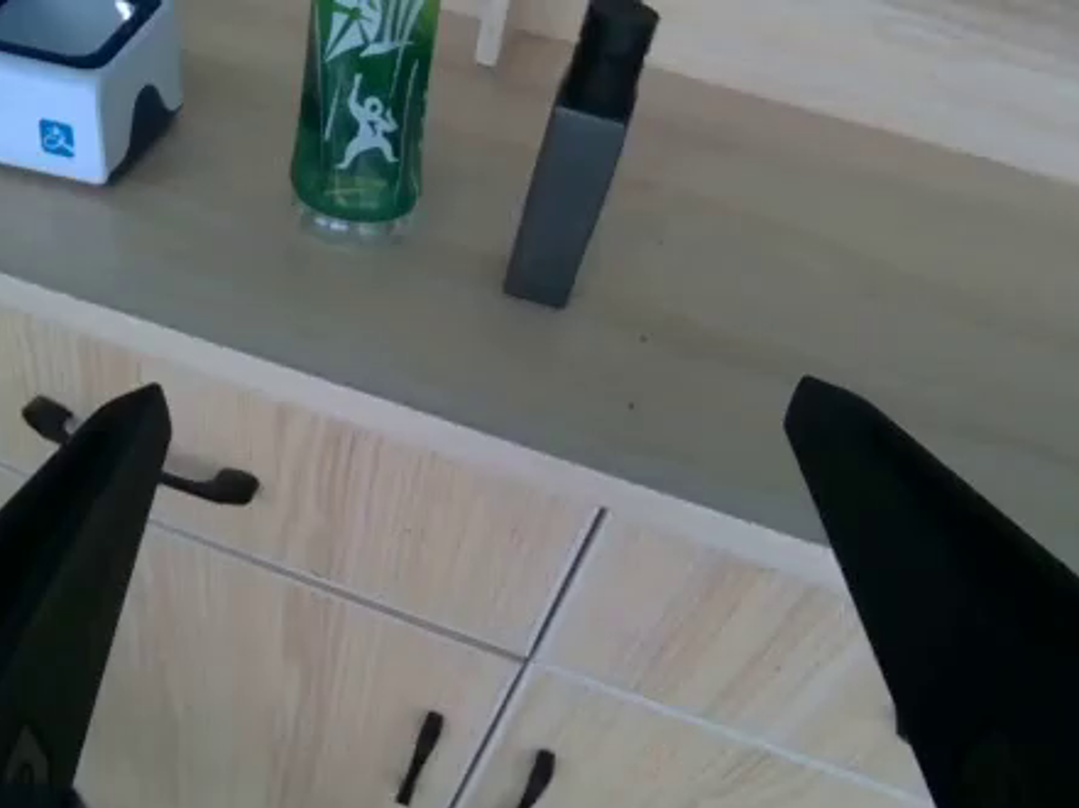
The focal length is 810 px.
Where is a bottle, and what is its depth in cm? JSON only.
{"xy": [370, 35], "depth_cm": 34.2}
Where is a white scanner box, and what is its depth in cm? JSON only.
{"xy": [50, 72], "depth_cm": 38.6}
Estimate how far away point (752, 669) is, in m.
0.42
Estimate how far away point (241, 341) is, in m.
0.36
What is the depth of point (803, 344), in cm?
43.3
